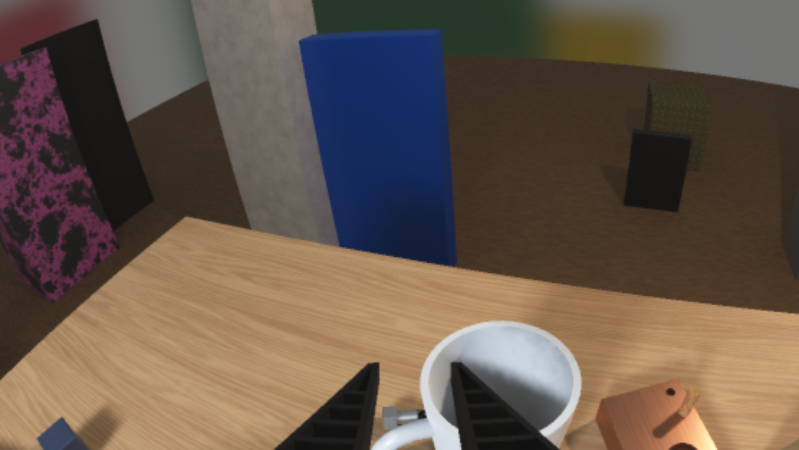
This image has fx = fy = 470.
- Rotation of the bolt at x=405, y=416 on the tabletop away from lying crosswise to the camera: 2 deg
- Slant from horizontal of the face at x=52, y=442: 0 deg
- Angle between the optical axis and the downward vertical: 57 deg
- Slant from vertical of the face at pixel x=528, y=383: 4 deg
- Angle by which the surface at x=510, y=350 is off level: 86 deg
